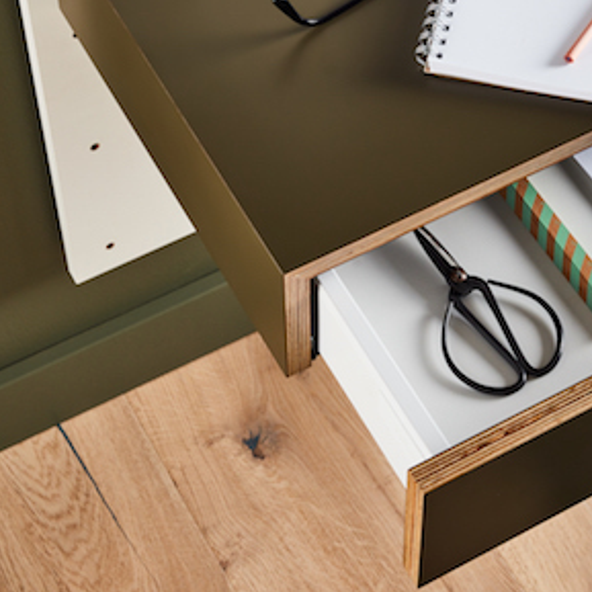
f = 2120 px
### Check if the spot at pixel (412, 285) is closer to camera than the spot at pixel (162, 476).
Yes.

### What's the distance from my viewpoint to the black scissors @ (486, 334), in meters? No need to be exact.
Looks like 1.4 metres.

### how far away is the spot at pixel (199, 9) from the camera in this shot
Give it in meters. No need to be exact.
Maybe 1.4 metres.

